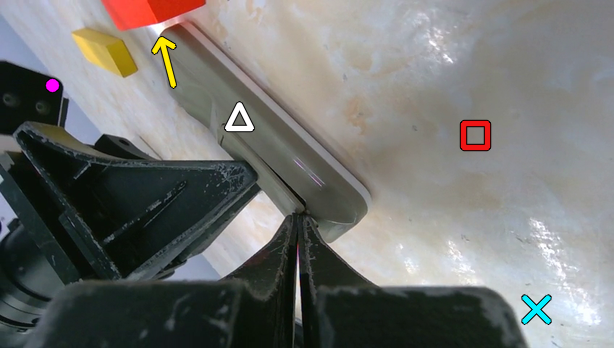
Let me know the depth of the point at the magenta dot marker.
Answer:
Around 0.202 metres.
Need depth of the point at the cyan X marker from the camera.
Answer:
Its depth is about 0.116 metres.
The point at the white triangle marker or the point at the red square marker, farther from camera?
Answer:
The point at the white triangle marker is deeper.
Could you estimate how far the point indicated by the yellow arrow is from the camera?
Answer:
That's 0.151 metres.
